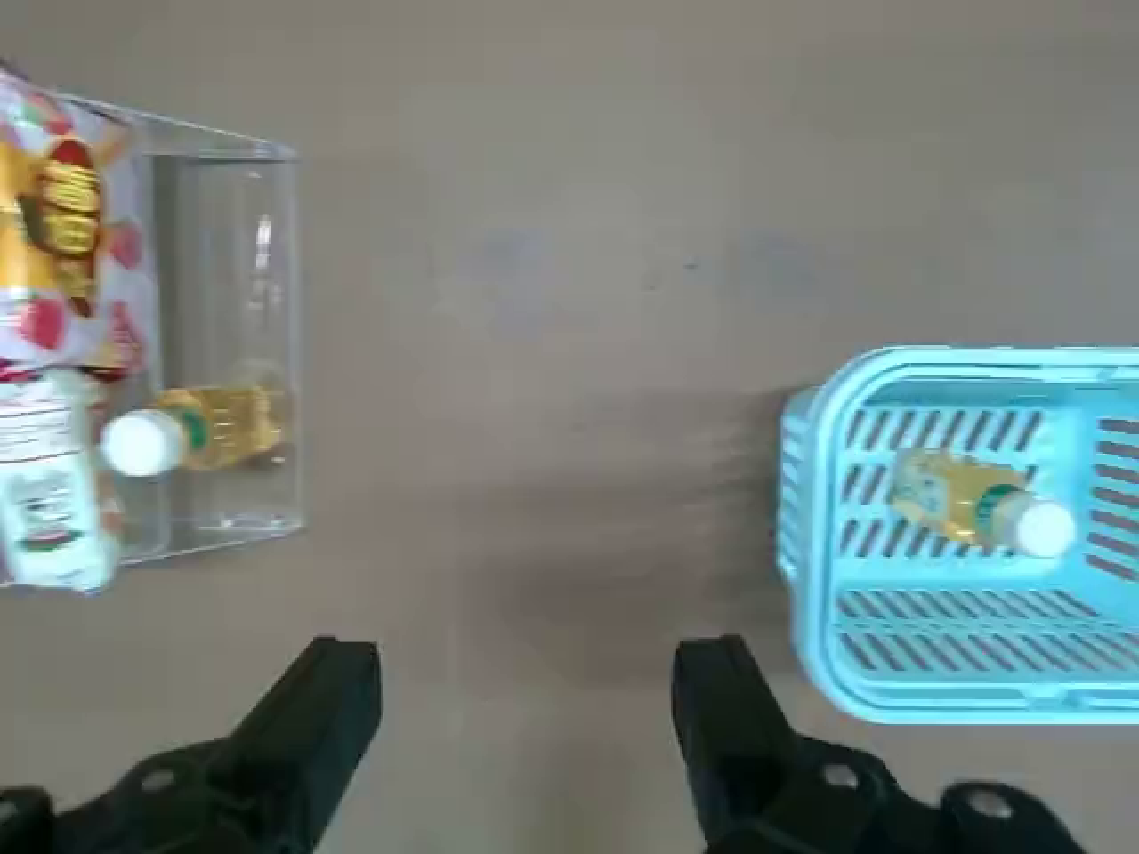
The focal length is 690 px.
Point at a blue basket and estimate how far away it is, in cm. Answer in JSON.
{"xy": [919, 627], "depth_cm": 51.8}
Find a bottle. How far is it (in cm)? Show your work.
Location: (974, 502)
Opposite edges: (975, 544), (995, 464)
Span in the image = √((995 - 975)² + (544 - 464)²) = 82 px
True span ≈ 6.1 cm
Depth = focal length · true span / span in the image = 690 · 6.1 / 82 = 51.3 cm
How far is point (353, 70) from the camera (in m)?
0.544
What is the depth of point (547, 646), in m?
0.605
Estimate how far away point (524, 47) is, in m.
0.544
